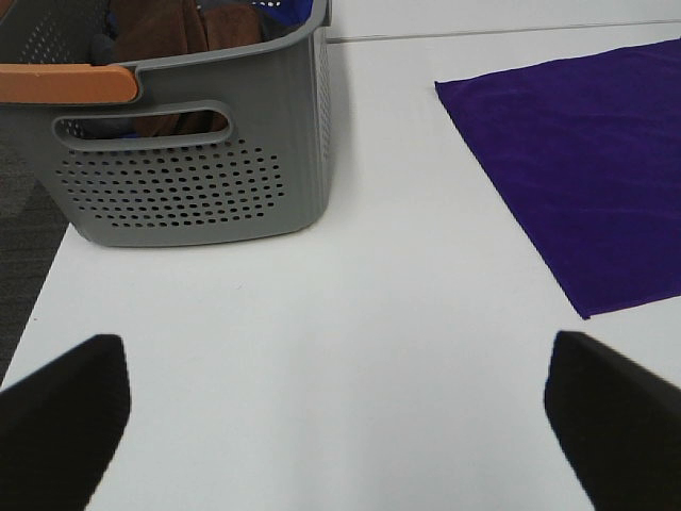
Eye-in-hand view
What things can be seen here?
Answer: laundry basket, cloths, white table, gripper fingers
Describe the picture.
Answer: A gripper's dark fingers reach over a white table with a purple cloth lying flat on the right and a grey plastic basket of fabric at the upper left.
which one closer to camera, point column 607, row 445 or the orange handle at column 64, row 84? Reply in plain English.
Answer: It's point column 607, row 445.
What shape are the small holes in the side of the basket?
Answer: The small holes are round or oval.
